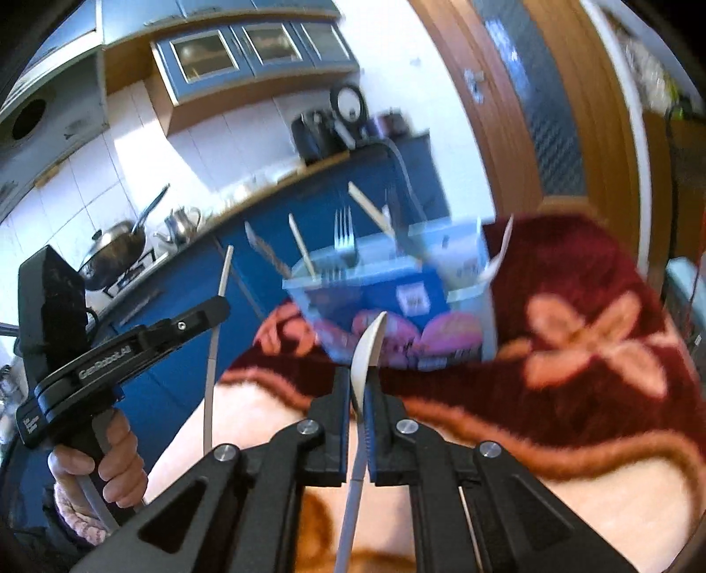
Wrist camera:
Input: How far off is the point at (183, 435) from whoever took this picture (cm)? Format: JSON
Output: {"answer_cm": 29}
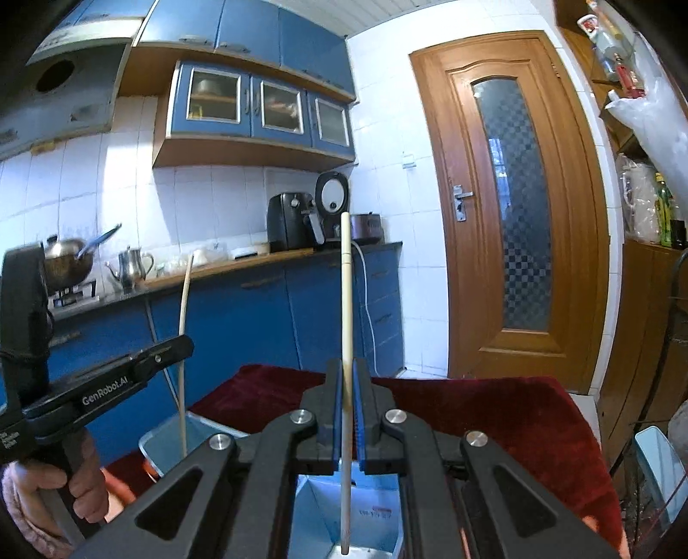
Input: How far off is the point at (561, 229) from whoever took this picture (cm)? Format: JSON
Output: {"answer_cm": 86}
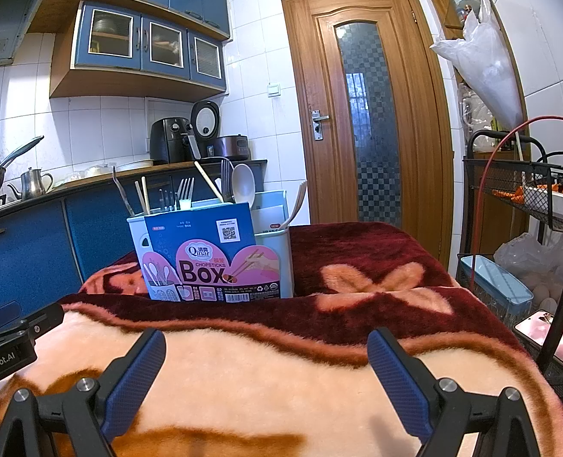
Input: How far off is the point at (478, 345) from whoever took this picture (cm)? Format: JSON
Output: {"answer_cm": 15}
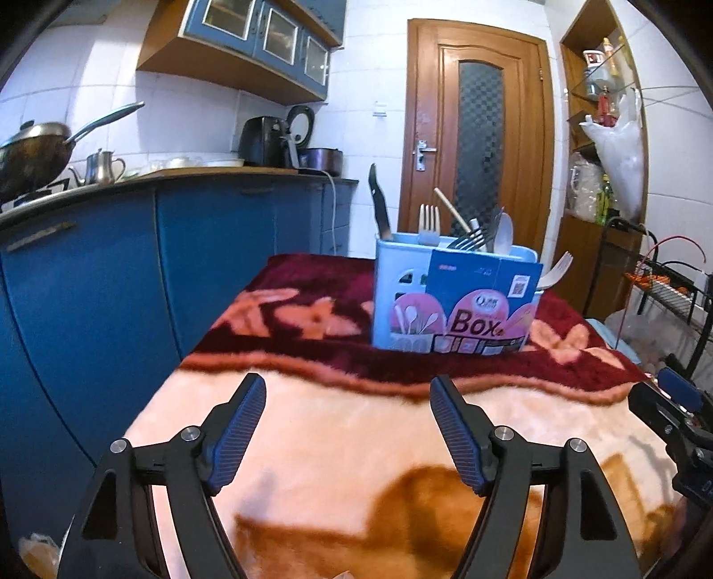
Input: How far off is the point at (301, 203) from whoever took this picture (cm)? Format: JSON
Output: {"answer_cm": 105}
